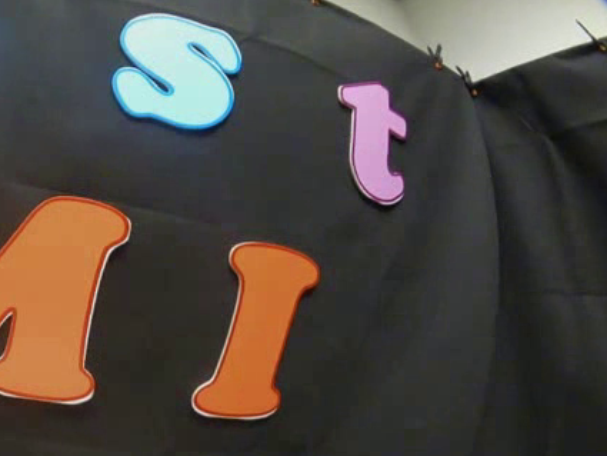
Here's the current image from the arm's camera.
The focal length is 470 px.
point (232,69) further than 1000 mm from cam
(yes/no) no
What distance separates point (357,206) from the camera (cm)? 78.2
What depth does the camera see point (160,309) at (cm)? 56.3
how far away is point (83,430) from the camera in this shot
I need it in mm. 487
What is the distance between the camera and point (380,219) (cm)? 81.1
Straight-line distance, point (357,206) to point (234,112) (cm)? 26.0
